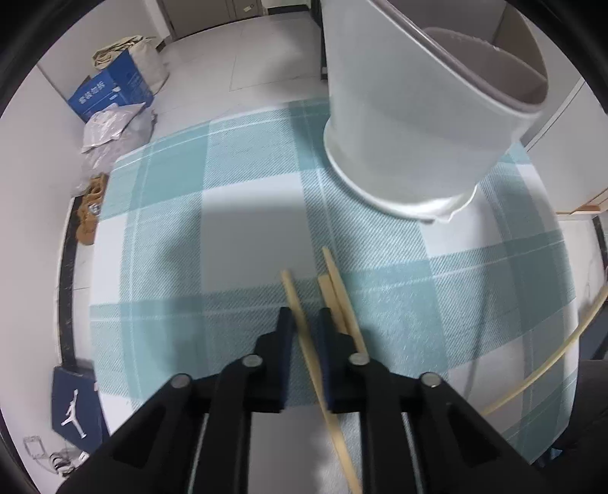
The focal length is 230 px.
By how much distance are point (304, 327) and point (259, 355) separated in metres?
0.044

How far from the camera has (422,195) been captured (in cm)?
11.2

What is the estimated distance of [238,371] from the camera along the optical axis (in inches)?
2.75

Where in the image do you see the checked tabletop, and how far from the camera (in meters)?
(475, 296), 0.121 meters

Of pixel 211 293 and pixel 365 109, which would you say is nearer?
pixel 365 109

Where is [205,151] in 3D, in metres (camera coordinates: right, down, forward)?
(-0.079, -0.087, 0.162)

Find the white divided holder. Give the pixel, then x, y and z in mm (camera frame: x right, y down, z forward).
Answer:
(410, 125), at (40, -50, 71)

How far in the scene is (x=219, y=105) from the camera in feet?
2.468

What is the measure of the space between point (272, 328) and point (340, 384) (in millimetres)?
65

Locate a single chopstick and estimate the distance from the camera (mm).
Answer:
(300, 315), 125 mm

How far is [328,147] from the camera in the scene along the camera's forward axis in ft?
0.454

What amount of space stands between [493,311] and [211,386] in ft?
0.552

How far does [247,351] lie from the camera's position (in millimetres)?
122

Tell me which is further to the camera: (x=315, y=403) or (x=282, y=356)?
(x=315, y=403)

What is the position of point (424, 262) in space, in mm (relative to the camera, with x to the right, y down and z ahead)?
(74, 2, 130)

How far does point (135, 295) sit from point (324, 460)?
0.164m

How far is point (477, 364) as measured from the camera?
109 millimetres

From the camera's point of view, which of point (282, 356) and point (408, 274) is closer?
point (282, 356)

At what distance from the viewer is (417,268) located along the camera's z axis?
129mm

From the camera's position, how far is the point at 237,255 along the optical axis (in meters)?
0.138
